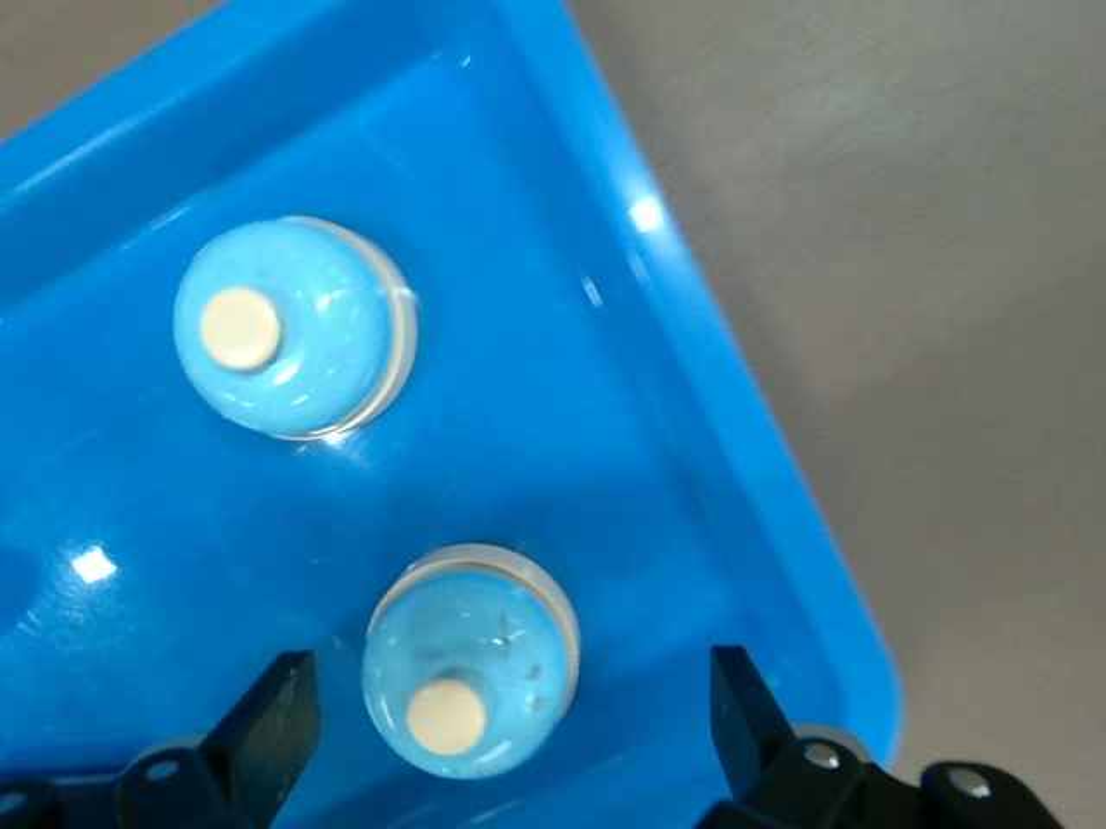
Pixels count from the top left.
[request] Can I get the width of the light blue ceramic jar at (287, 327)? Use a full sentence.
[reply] Width-wise, the light blue ceramic jar at (287, 327) comes in at 6.2cm.
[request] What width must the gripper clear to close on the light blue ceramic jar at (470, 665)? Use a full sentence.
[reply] The physical width of the light blue ceramic jar at (470, 665) comes out to 6.0cm.
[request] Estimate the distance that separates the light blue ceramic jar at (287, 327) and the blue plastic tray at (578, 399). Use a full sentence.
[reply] In the real scene, the light blue ceramic jar at (287, 327) and the blue plastic tray at (578, 399) are separated by 8.3cm, point to point.
